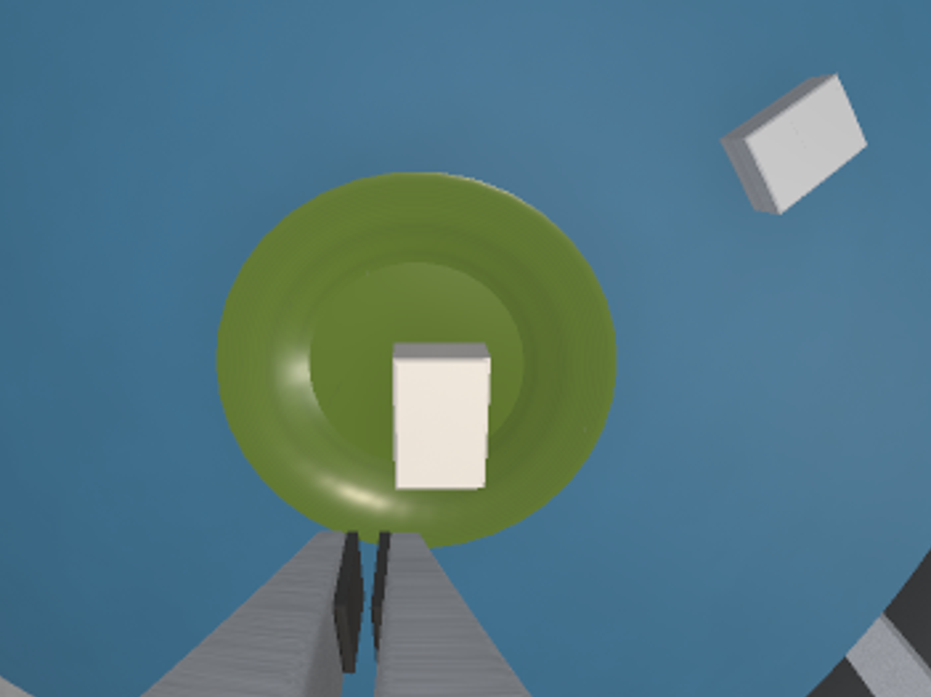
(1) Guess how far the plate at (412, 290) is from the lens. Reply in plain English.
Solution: In this image, the depth of the plate is roughly 19.2 cm.
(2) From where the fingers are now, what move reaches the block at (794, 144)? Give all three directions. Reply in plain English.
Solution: The end effector reaches the block at (794, 144) with its fingertips after moving 14.1 cm right, 8.2 cm up and 9.8 cm forward.
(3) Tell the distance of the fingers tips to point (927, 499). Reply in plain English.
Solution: The Euclidean distance from the gripper fingertips to point (927, 499) is 35.3 cm.
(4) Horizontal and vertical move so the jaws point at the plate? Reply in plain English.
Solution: You point straight at the plate after moving 0.5 cm right and 2.3 cm up.
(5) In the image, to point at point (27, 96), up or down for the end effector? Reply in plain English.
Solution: Pointing the TCP at point (27, 96) means moving it in the image up.
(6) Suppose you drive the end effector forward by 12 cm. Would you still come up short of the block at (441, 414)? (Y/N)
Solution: N
